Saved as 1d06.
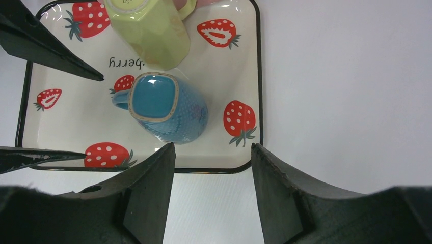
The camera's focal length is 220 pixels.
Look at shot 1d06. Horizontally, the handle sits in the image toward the left.
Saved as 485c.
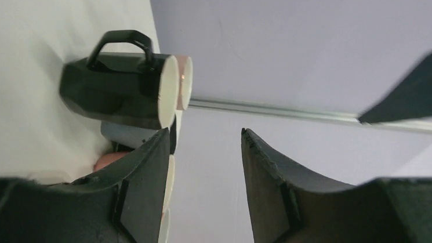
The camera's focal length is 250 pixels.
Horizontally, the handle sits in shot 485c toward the left.
